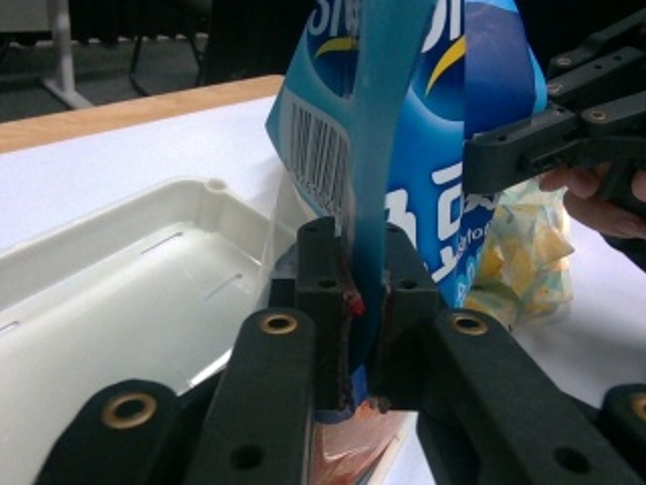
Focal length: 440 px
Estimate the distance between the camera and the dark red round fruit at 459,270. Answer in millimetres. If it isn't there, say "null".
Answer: null
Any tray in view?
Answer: Yes.
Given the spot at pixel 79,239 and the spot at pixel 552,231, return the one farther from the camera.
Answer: The spot at pixel 552,231.
